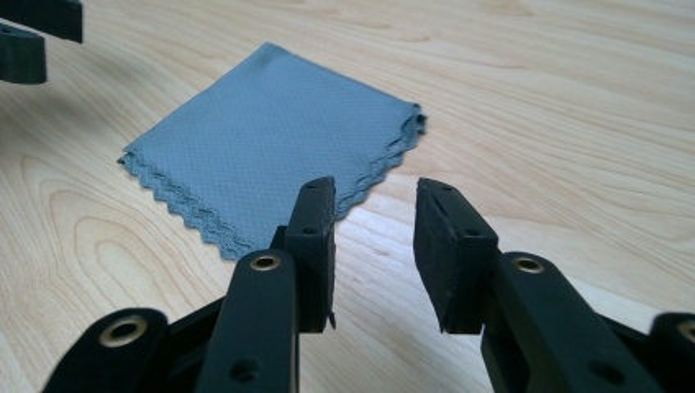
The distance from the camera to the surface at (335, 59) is 0.24m.
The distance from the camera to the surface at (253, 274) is 0.07m.
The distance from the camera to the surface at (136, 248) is 0.16m.
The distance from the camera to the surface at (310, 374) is 0.12m.
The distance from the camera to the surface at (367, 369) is 0.12m.
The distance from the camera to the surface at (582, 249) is 0.14m.
